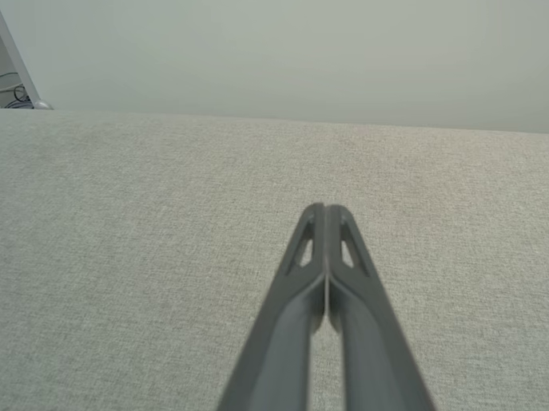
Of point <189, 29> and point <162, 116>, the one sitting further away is point <189, 29>.
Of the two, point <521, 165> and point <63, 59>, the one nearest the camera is point <521, 165>.
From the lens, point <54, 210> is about 36.0cm away.
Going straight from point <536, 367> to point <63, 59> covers 87.4cm.
